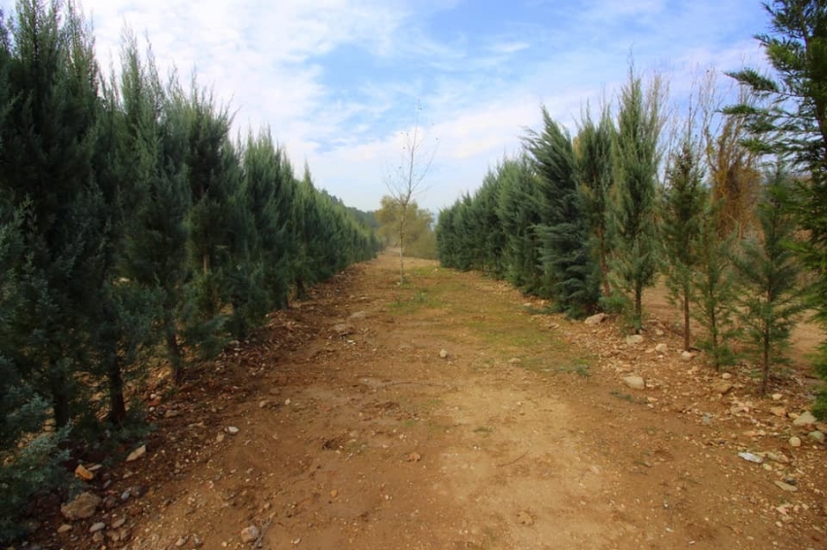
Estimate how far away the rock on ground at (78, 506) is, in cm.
259.2
